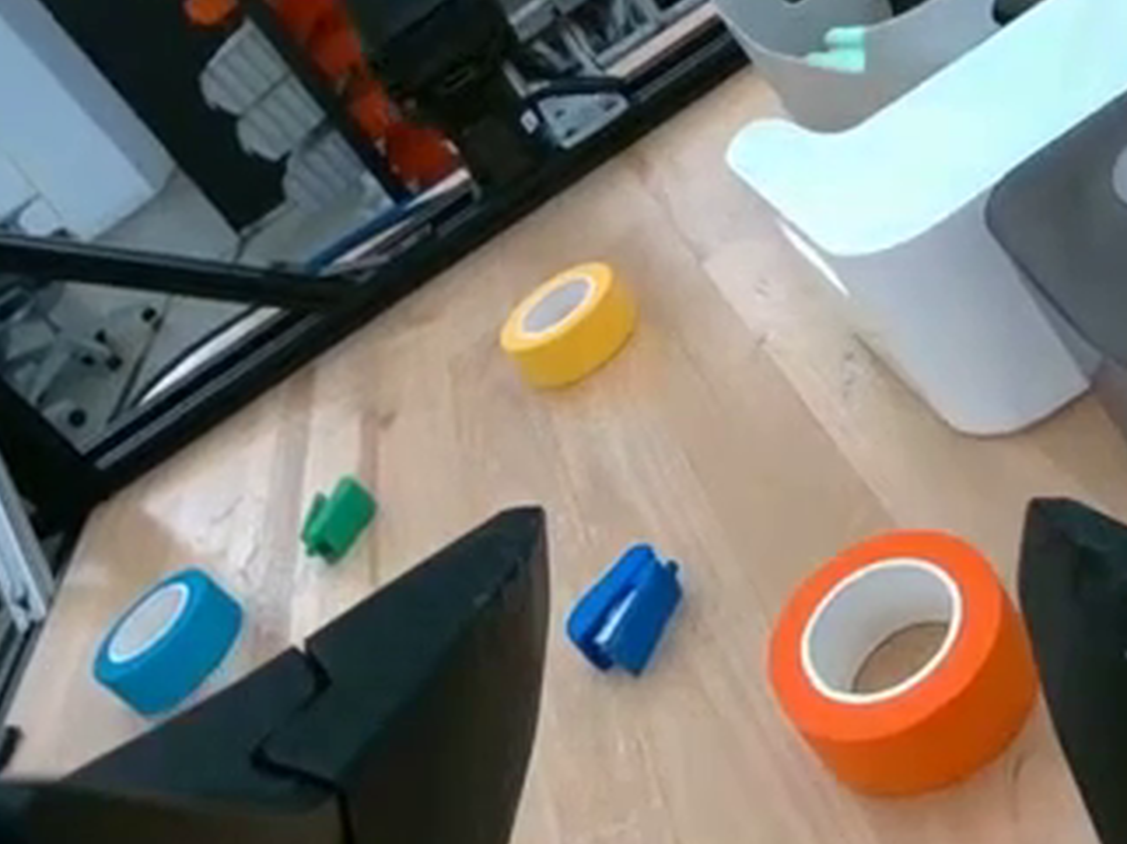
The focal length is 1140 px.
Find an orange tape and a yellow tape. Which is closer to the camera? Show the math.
Orange tape: at (904, 737), depth ~ 25.4 cm
Yellow tape: at (572, 323), depth ~ 50.9 cm
Depths: 25.4 < 50.9
Closer: orange tape
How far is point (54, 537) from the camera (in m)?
0.73
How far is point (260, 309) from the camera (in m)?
0.78
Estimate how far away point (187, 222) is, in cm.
425.7
